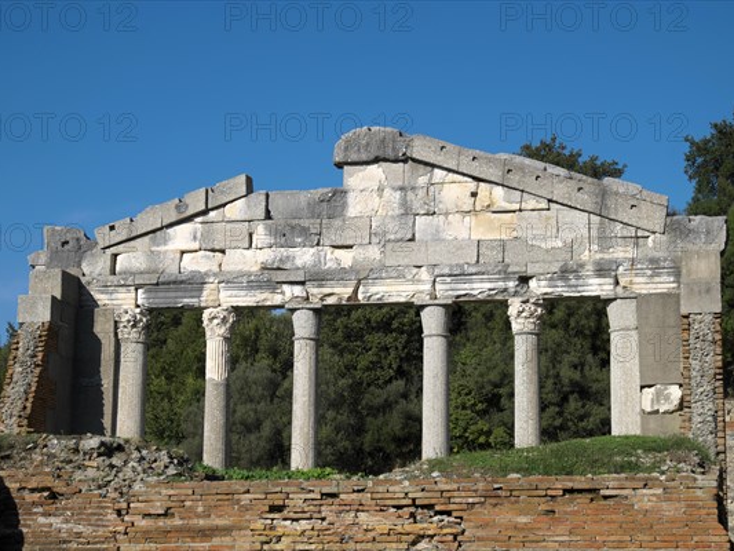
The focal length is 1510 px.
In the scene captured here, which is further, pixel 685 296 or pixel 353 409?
pixel 353 409

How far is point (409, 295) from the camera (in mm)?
30036

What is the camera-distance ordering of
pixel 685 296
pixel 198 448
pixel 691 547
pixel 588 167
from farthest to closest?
1. pixel 588 167
2. pixel 198 448
3. pixel 685 296
4. pixel 691 547

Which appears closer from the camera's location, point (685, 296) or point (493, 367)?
point (685, 296)

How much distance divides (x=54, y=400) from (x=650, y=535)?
48.2 ft

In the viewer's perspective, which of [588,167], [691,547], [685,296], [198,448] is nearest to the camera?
[691,547]

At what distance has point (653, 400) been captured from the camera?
92.9 feet

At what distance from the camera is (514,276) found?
97.1 feet

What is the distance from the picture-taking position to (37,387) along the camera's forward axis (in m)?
30.2

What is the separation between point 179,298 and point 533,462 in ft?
31.1

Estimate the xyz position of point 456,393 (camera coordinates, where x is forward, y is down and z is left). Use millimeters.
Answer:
(48859, 3803, -2891)

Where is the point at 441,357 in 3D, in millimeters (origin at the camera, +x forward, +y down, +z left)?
(29820, 1615, -1466)

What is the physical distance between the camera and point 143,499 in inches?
860

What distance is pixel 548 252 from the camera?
29596 mm

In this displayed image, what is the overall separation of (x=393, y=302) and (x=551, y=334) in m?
20.1

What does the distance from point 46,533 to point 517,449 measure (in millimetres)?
8598

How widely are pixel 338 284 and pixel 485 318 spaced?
23751 mm

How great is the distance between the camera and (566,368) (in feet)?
157

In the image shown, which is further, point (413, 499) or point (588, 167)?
point (588, 167)

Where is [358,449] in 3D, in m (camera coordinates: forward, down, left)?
(50.41, 5.81, 0.28)

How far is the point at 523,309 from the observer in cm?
2958

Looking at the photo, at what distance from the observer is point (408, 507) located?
20.9m

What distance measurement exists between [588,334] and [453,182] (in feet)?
69.8
